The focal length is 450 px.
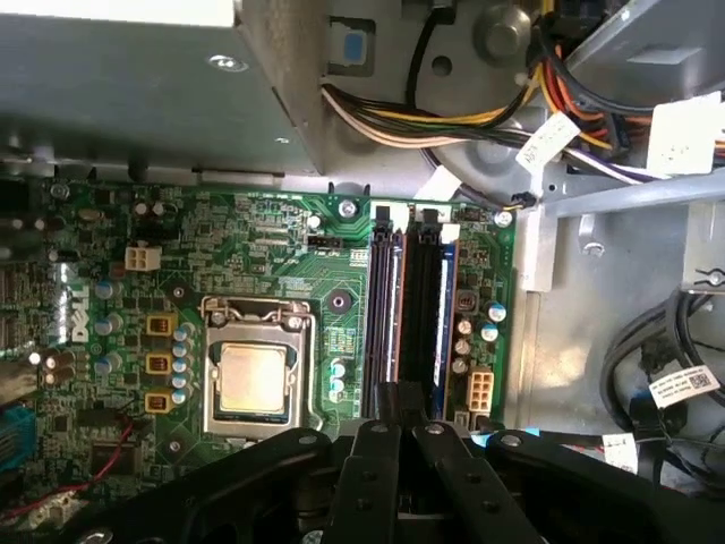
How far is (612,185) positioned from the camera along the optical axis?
0.684ft

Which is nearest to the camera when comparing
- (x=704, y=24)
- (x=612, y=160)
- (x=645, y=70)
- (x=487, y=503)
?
(x=487, y=503)

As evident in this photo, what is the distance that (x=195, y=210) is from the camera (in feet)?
0.675

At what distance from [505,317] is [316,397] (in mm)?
98

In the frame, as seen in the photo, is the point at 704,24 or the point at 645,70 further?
the point at 645,70

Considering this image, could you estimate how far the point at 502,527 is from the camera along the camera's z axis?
0.242ft

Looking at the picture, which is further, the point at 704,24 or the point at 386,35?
the point at 386,35

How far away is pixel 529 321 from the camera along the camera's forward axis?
8.96 inches

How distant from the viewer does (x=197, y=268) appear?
0.207 m

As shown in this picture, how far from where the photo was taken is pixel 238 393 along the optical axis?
20.9cm

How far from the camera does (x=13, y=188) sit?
19.4 centimetres

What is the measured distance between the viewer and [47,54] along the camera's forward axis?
7.8cm

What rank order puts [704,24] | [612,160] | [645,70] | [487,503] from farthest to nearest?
1. [612,160]
2. [645,70]
3. [704,24]
4. [487,503]

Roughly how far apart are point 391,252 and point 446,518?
12.9 cm

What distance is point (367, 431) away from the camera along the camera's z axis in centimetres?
12.1

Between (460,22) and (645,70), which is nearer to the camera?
(645,70)

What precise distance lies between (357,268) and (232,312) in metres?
0.061

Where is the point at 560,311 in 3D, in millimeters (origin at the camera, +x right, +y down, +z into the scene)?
(101, 18, 229)

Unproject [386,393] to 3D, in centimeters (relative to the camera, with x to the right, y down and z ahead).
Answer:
(0.8, 4.0, 15.2)

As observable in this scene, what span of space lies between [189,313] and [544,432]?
175mm

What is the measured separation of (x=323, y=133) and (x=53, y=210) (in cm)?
12.9

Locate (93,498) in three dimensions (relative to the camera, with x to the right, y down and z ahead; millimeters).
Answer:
(-132, 108, 217)

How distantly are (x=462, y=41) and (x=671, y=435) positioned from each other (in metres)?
0.204
